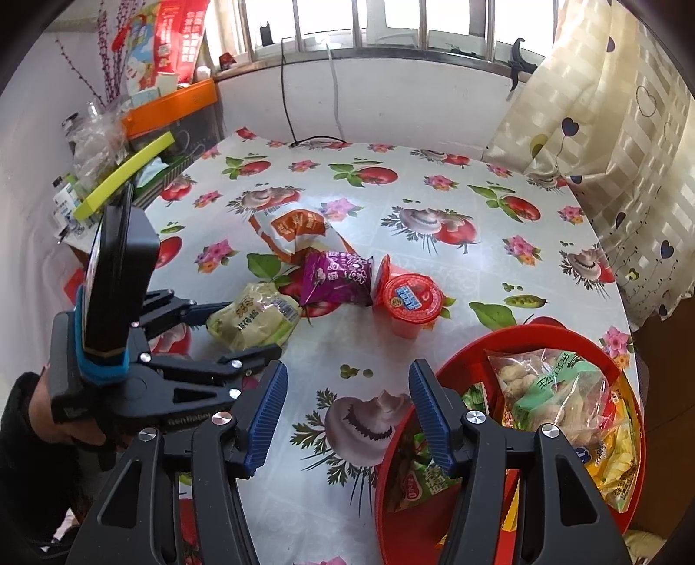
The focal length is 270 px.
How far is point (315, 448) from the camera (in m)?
0.15
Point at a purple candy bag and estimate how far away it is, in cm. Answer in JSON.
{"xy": [339, 277], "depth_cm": 20.2}
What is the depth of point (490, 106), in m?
0.35
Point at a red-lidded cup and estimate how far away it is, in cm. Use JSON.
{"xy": [413, 300], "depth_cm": 17.5}
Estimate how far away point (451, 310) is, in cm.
21.2
